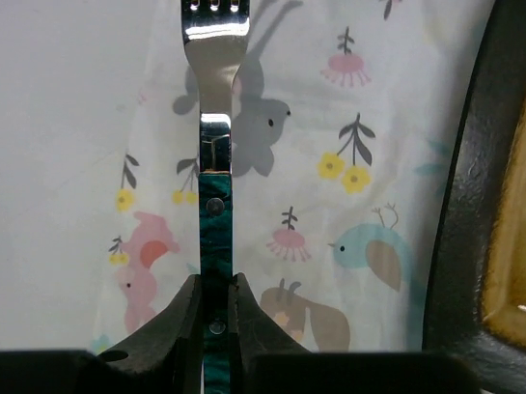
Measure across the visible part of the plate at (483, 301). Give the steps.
Physical span ≈ 14.7 cm
Edge pixels: (481, 46), (481, 380)
Apparent span = 380 - 46 = 334 px
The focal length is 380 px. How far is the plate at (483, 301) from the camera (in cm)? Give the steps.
Depth = focal length · physical span / apparent span = 380 · 14.7 / 334 = 16.7 cm
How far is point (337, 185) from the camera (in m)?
0.201
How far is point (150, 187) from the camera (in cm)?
23.4
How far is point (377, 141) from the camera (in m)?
0.194
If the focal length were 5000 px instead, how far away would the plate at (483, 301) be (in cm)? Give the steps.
Depth = focal length · physical span / apparent span = 5000 · 14.7 / 334 = 220.1 cm
